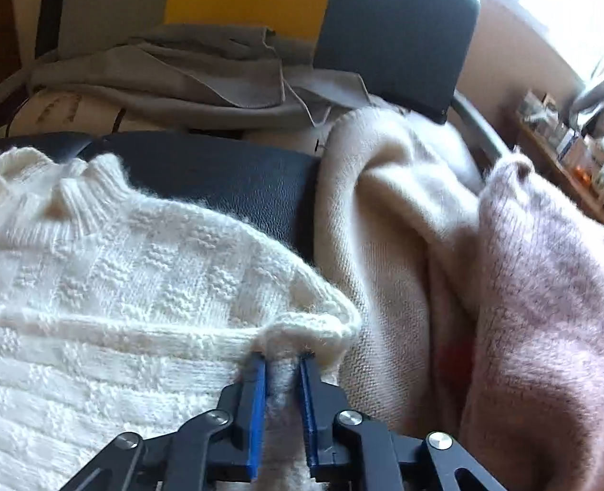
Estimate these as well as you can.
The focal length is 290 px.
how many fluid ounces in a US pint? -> 16 US fluid ounces
how far is it the ribbed collar at pixel [89, 191] to the white sweater at pixel [66, 292]
I need it in centimetres. -> 6.2 cm.
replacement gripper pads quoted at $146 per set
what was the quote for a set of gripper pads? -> $146 per set
Is the crumpled grey cloth at pixel [195, 76] less than 24 cm away from where the picture was taken? -> No.
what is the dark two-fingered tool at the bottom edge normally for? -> It's a gripper, used to grasp and move objects.
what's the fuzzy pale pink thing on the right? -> It's a soft knitted garment, probably a sweater.
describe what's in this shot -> A dark gripper is at a fold of a cream textured knit, with beige and pink knits to the right and a grey-brown cloth and dark chair behind.
For the white sweater at pixel [66, 292] and the smooth beige knit at pixel [381, 215], which is farther from the camera? -> The smooth beige knit.
